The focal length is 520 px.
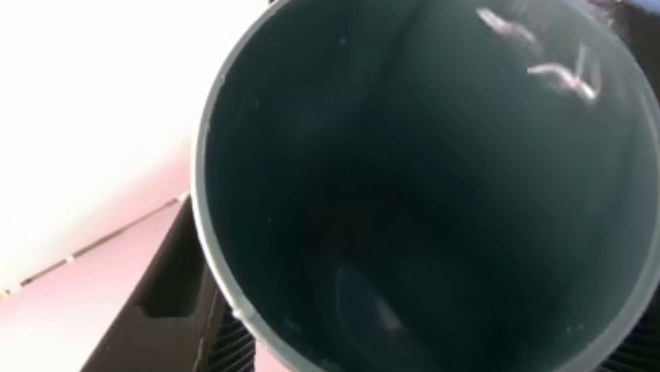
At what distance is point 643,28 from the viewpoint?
8.04 inches

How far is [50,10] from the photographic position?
374mm

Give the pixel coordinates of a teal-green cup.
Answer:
[431,183]

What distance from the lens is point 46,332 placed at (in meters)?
0.52

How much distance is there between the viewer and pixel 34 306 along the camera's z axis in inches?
21.22

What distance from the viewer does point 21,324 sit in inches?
20.79
